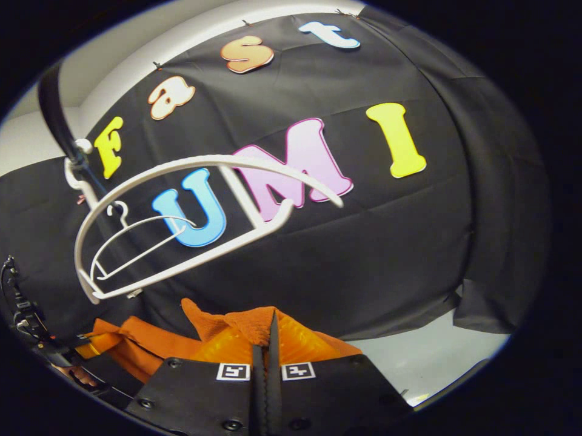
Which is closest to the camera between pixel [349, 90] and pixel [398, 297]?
pixel [349, 90]
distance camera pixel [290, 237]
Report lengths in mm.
728
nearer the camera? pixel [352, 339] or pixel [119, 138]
pixel [119, 138]
